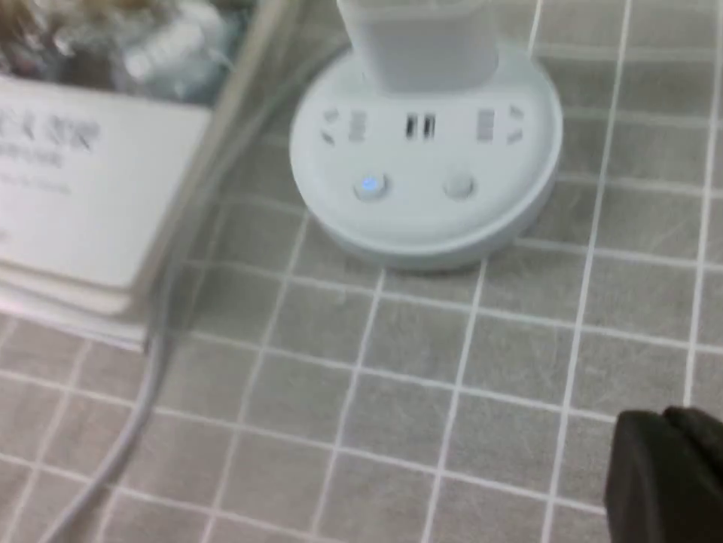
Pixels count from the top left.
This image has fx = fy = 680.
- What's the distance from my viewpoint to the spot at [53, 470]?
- 340 mm
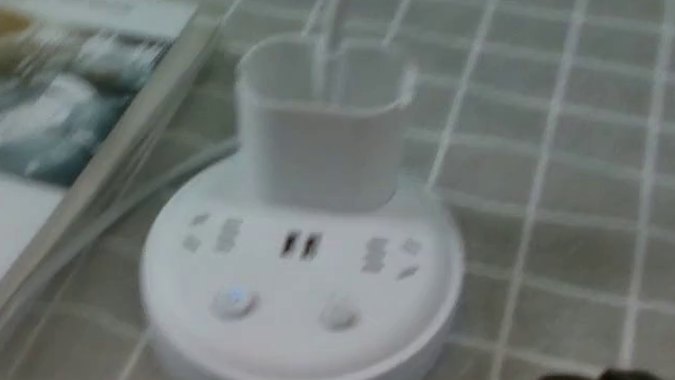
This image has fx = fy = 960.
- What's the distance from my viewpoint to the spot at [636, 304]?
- 429 mm
